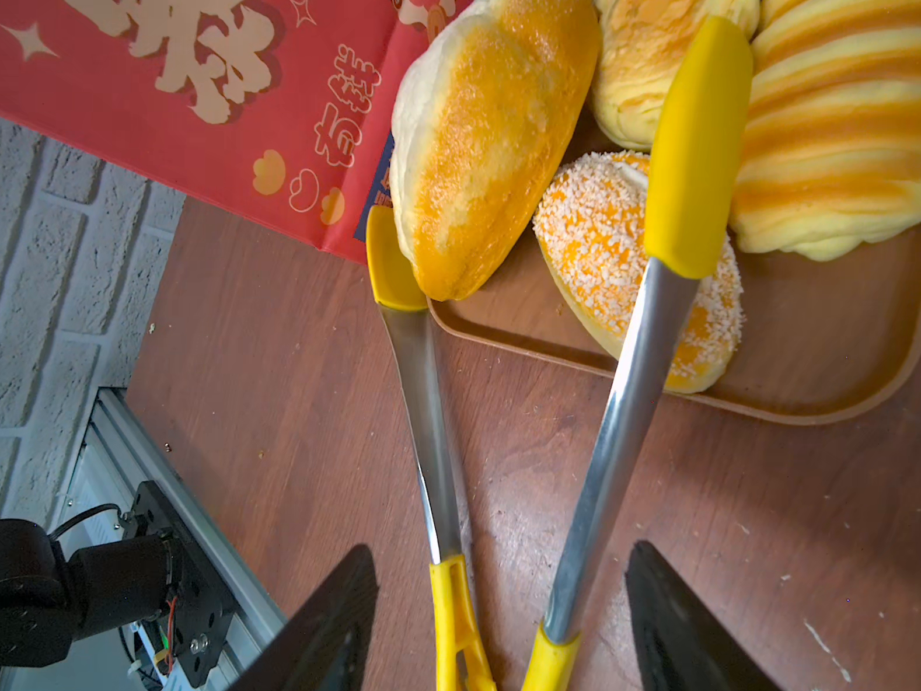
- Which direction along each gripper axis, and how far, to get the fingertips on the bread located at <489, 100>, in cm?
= left: 0.7, up: 9.8, forward: 11.2
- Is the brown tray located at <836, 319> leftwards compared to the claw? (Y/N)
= N
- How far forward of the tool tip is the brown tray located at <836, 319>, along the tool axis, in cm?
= 7.7
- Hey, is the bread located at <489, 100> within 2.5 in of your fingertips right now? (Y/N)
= N
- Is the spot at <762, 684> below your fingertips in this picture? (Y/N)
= Y
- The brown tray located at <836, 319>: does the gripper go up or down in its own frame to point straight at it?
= up
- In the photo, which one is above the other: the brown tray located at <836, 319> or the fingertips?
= the brown tray located at <836, 319>
